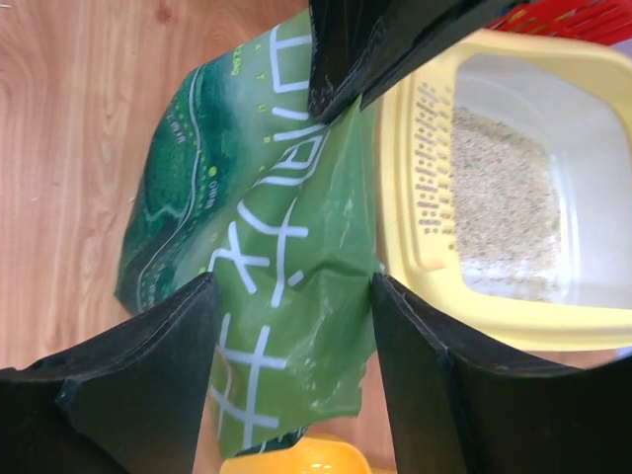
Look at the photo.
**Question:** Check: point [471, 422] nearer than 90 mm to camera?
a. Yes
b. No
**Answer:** a.

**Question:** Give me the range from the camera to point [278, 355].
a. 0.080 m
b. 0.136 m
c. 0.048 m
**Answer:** b.

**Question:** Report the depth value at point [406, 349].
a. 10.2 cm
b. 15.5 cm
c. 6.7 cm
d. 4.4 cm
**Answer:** a.

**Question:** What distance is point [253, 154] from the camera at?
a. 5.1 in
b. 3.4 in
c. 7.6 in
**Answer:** c.

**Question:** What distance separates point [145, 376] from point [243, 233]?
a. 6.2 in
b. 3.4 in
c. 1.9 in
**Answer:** b.

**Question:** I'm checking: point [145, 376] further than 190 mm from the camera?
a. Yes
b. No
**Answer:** b.

